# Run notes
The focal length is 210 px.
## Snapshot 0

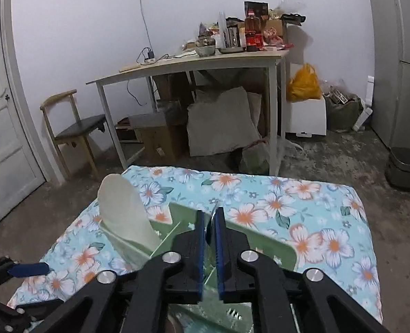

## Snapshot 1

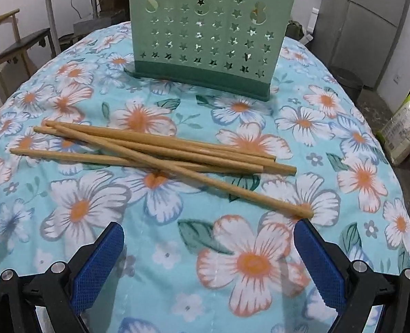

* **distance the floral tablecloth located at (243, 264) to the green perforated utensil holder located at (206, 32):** 0.2 m
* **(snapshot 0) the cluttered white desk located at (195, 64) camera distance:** 0.9 m
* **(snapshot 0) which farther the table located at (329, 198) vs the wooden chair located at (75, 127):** The wooden chair
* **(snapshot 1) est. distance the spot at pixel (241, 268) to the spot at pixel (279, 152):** 0.1 m
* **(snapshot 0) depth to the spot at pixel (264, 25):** 1.4 m
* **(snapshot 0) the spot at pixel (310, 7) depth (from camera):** 1.4 m
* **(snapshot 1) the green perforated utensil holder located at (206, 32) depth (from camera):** 0.2 m
